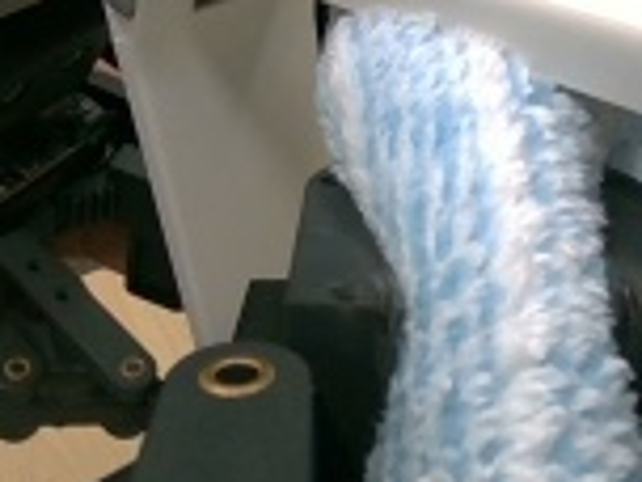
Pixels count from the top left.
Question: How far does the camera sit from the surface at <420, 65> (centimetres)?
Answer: 8.8 cm

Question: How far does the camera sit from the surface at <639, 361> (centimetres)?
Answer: 7.5 cm

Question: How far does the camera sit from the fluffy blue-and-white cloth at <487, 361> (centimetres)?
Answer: 7.5 cm

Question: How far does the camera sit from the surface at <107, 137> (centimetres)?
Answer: 23.4 cm

